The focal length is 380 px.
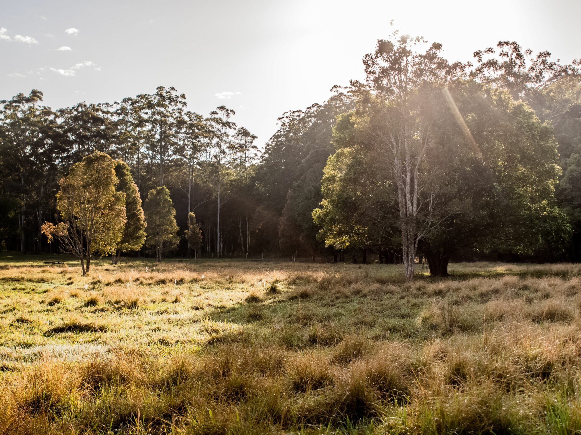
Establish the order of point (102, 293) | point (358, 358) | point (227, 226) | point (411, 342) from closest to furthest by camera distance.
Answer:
point (358, 358)
point (411, 342)
point (102, 293)
point (227, 226)

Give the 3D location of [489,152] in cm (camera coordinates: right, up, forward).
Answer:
(969, 317, 1837)

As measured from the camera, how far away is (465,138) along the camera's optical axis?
17.9 meters

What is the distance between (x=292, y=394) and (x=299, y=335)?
279 centimetres

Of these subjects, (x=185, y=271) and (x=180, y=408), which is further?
(x=185, y=271)

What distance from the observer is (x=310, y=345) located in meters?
5.89

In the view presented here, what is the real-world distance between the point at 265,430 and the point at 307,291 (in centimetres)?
973

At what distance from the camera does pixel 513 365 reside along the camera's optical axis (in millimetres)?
3947

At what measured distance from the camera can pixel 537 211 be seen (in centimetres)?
2134

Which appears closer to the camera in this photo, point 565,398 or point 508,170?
point 565,398

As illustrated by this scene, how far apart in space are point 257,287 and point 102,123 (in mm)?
51751

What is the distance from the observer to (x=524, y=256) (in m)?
43.2

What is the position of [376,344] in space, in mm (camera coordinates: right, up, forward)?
(1188, -1747, 5183)

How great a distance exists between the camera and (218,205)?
5749 cm

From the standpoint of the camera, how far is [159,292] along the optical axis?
1314 cm

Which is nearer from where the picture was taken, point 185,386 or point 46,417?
point 46,417

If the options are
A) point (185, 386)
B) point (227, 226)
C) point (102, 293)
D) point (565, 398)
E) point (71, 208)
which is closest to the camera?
point (565, 398)

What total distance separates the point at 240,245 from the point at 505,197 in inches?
2061

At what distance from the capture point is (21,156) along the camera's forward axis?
54.2 m

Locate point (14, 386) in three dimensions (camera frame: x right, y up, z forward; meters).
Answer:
(-2.79, -1.72, 3.76)

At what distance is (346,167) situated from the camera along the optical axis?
21.0 meters

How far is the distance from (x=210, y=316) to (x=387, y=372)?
5.88m

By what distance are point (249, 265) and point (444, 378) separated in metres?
32.3
